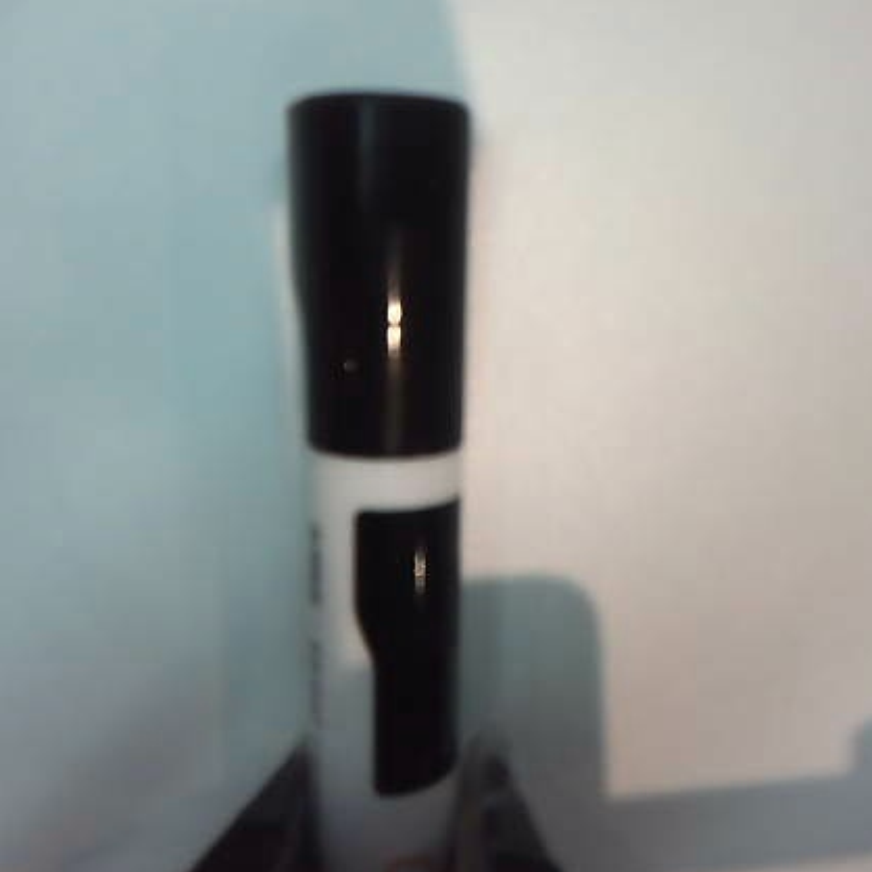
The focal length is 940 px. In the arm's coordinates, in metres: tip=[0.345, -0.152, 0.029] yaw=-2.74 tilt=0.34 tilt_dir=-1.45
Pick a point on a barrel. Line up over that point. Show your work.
Barrel: pixel (382, 539)
Going straight down, the gripper lands at: (388, 794)
Gap right in the image ≈ -0.001 m
Gap up in the image ≈ 0.029 m
Image right, in the arm's axes = (cos(yaw), sin(yaw)) = (cos(-2.74), sin(-2.74)) = (-0.920, -0.391)
Image up, in the arm's axes = (-sin(yaw), cos(yaw)) = (0.391, -0.920)
Move = gap right × image right + gap up × image up = -0.001 × (-0.920, -0.391) + 0.029 × (0.391, -0.920) = (0.012, -0.026) m
Goal = tip + move = (0.345, -0.152) + (0.012, -0.026) = (0.357, -0.178) m
Distance to move = √(0.012² + (-0.026)²) = 0.029 m
Lined up already (within 0.02 m)? 0.029 ≥ 0.02, so no
